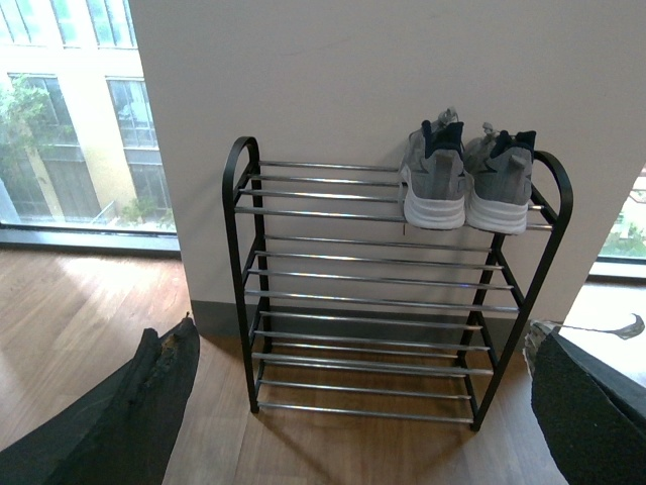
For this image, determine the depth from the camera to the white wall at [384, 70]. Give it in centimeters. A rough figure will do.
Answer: 61 centimeters
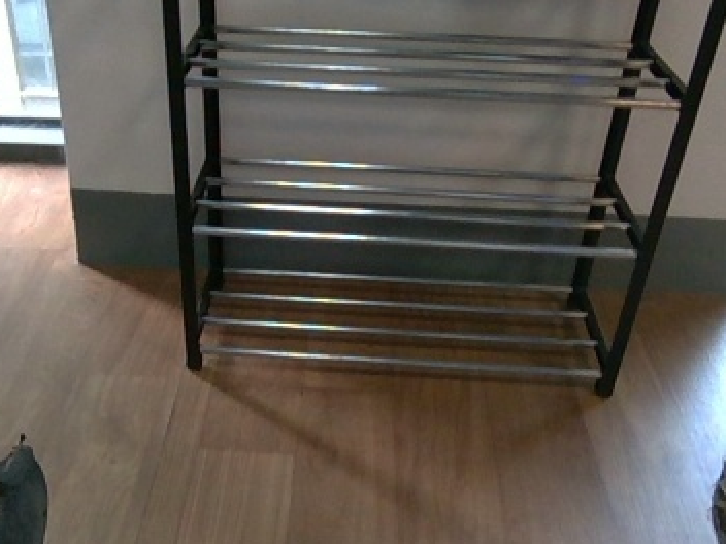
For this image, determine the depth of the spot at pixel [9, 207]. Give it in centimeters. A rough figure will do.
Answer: 129 centimeters
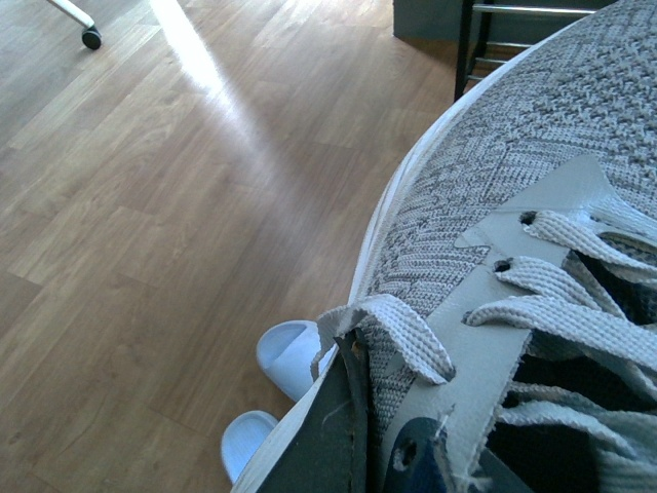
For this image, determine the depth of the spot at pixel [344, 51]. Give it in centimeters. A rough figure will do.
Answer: 101 centimeters
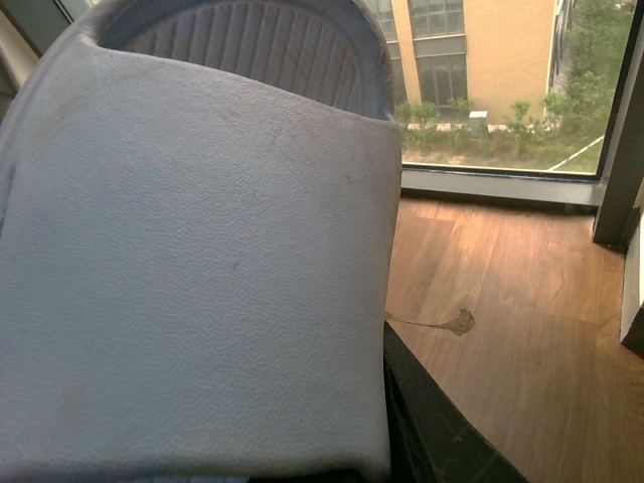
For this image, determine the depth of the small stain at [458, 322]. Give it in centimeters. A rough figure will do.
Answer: 74 centimeters
